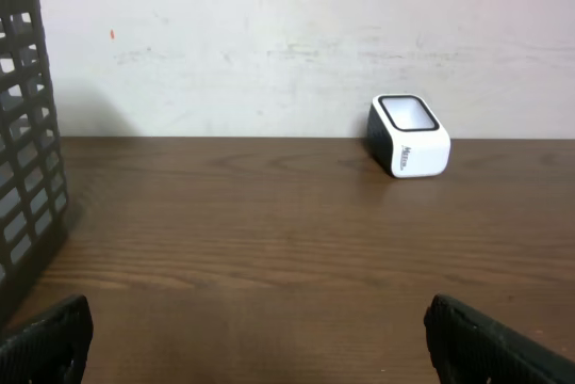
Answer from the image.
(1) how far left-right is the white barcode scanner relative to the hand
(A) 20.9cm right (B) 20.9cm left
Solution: A
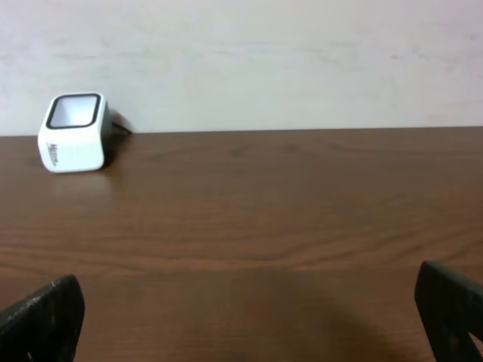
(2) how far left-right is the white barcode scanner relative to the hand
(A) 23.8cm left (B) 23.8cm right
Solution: A
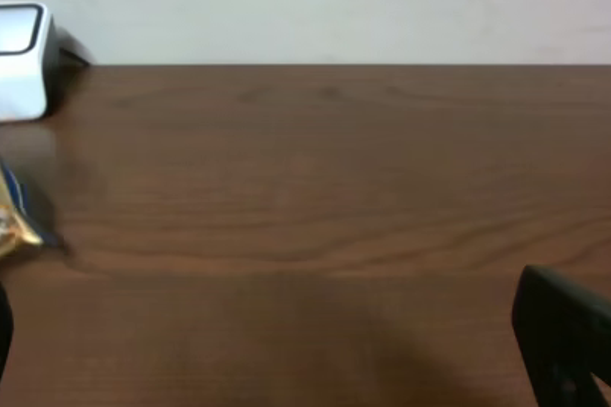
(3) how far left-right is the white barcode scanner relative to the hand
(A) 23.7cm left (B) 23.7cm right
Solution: A
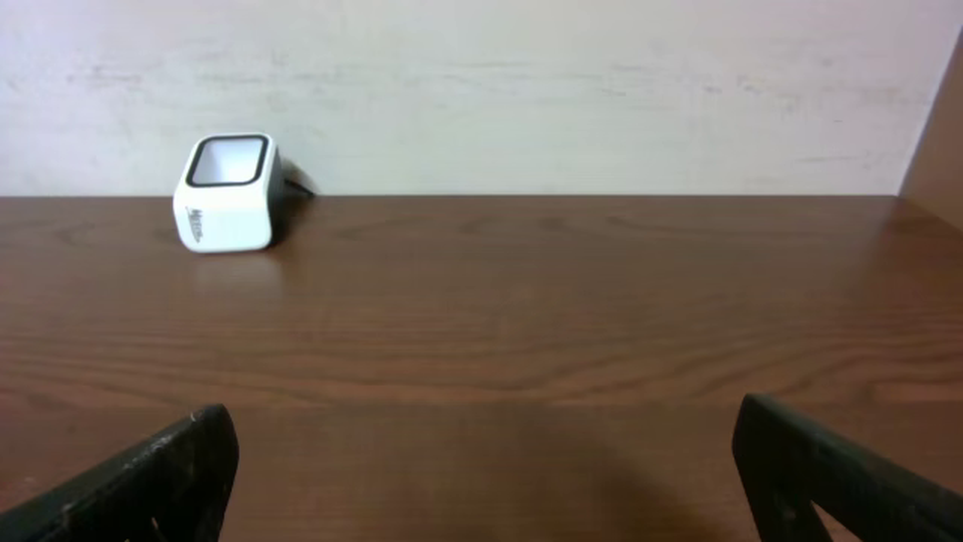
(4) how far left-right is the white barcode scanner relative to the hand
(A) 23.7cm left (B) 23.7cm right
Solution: A
